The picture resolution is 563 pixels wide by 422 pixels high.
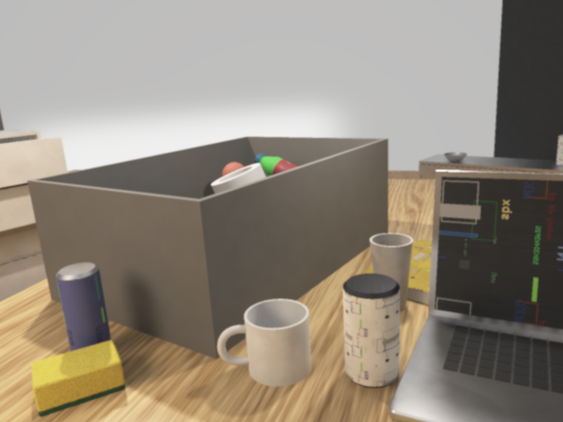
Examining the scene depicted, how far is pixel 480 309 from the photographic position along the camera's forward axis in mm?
672

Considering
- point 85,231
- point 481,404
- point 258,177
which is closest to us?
point 481,404

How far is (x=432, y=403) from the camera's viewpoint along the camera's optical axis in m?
0.517

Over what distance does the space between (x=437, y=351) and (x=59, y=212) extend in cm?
61.0

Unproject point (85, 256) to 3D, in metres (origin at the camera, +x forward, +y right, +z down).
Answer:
(0.769, -0.315, 0.072)

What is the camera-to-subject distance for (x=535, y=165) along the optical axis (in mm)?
2012

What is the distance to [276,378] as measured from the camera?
578 millimetres

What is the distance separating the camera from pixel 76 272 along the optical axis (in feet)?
2.029

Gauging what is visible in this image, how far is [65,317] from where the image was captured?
628mm

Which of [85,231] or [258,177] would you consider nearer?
[85,231]

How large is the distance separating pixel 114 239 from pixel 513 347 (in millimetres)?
568

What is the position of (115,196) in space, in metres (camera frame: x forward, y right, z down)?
(0.683, -0.237, -0.021)

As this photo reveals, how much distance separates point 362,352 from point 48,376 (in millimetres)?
368

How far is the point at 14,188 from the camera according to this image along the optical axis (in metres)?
1.803

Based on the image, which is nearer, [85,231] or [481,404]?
[481,404]

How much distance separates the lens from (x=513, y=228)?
2.112ft

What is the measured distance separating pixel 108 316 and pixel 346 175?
1.602 ft
